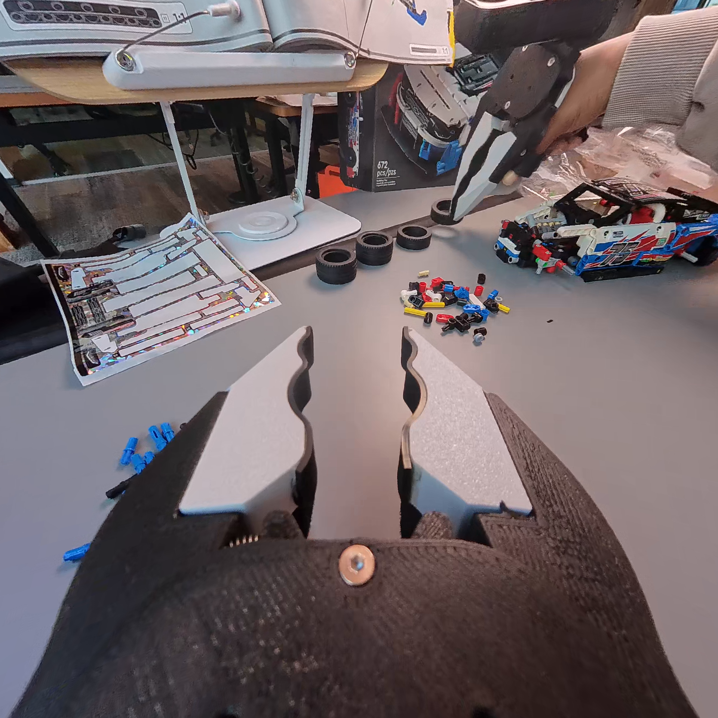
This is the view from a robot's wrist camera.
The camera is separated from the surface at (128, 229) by 36 centimeters.
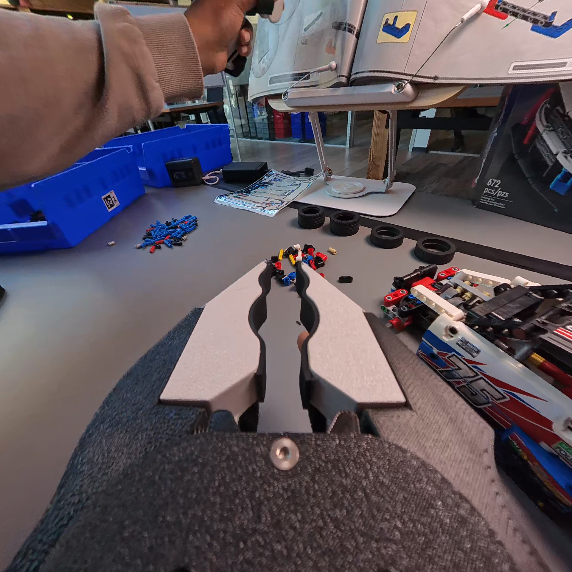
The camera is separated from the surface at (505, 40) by 24 centimeters.
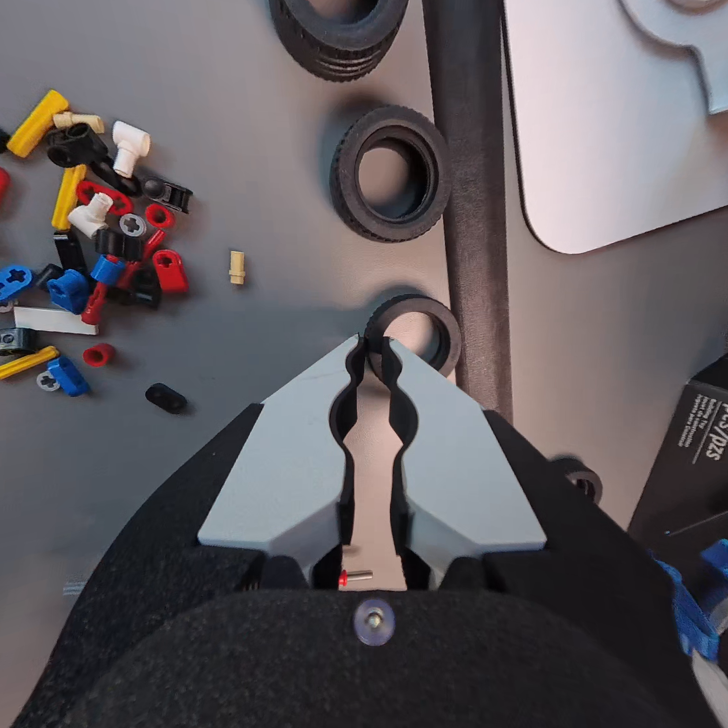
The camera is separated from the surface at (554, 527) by 6 centimeters.
